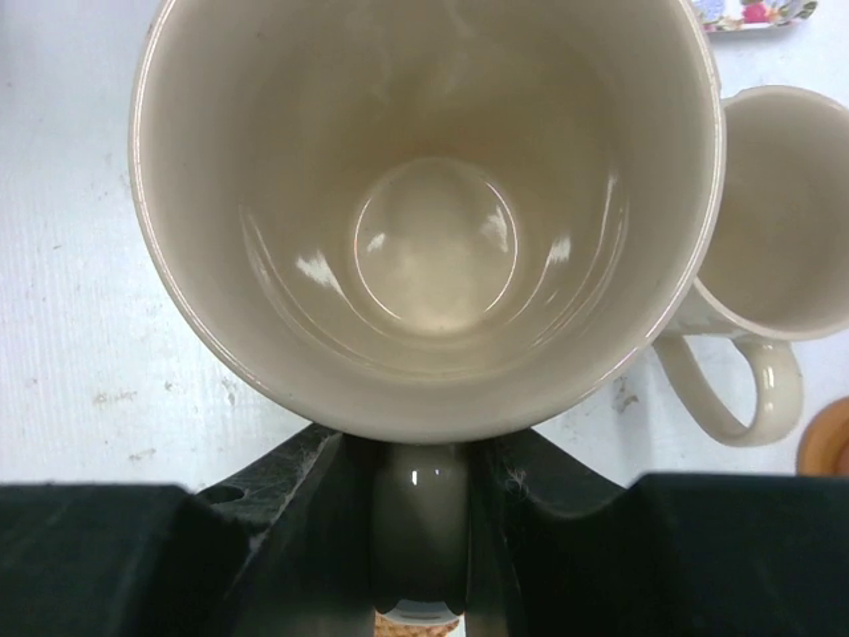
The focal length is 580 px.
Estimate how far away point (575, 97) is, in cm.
11.7
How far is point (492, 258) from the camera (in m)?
0.16
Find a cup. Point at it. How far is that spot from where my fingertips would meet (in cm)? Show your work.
Where the fingertips would meet: at (420, 388), depth ≈ 14.9 cm
Cup: at (797, 272), depth ≈ 22.5 cm
Ahead = object depth − fingertip depth = 22.5 − 14.9 = 7.6 cm
Right of the fingertips ≈ 14.7 cm
Down from the fingertips ≈ -3.6 cm
Straight-line distance = √(ahead² + right² + down²) = √(7.6² + 14.7² + (-3.6)²) = 16.9 cm
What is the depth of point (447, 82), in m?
0.14
